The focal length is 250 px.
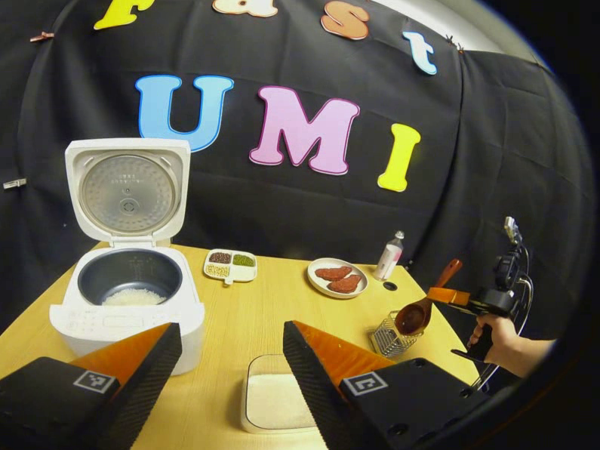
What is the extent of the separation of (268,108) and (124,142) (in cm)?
50.6

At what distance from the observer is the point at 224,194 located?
772mm

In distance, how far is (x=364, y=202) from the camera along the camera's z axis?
36.33 inches

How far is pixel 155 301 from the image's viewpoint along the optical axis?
1.378ft

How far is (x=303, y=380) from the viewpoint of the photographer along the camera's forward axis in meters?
0.103

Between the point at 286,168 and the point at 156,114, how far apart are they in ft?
1.575

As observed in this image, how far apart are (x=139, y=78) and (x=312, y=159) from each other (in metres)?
0.672

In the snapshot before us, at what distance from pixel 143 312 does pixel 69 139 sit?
791 millimetres

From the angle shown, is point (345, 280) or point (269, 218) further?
point (269, 218)

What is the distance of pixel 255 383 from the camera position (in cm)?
33.2

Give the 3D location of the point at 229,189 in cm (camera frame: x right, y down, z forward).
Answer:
(-23.0, -13.6, 77.0)

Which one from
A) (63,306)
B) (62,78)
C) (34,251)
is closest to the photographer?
(63,306)

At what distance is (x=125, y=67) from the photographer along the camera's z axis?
0.475 m

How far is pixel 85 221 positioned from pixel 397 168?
102.8 cm

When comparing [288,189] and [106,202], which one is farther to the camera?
[288,189]

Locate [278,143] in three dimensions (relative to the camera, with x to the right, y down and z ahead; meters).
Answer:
(-0.060, -0.299, 0.750)

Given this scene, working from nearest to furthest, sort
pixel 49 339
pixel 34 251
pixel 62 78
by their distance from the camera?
pixel 49 339 < pixel 62 78 < pixel 34 251

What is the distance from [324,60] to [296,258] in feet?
2.784

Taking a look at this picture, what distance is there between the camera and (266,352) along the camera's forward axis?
0.429 meters

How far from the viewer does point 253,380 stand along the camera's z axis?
33.8 cm

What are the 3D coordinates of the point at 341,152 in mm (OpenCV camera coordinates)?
(159, -282, 820)

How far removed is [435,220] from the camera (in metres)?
1.069

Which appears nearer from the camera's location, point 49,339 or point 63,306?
point 63,306
